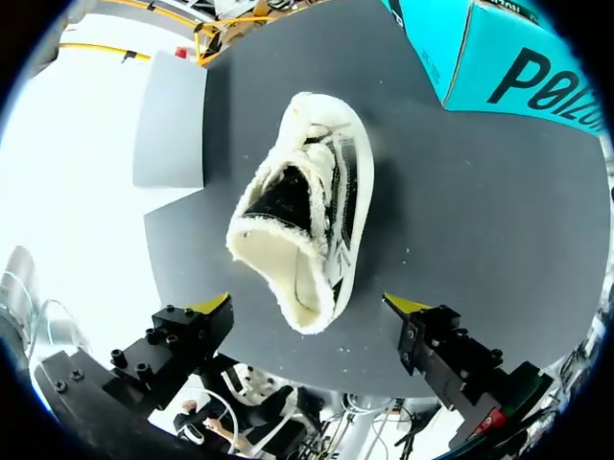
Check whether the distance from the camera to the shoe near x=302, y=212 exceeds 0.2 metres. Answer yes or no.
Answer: No.
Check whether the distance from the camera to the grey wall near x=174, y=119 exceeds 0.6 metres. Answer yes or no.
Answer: No.
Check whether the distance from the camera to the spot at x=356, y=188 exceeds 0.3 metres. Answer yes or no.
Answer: No.
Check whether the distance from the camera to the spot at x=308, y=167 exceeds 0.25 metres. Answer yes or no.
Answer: No.
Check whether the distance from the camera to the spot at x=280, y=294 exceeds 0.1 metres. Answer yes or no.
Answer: Yes.
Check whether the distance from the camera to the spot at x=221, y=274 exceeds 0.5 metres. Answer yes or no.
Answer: No.
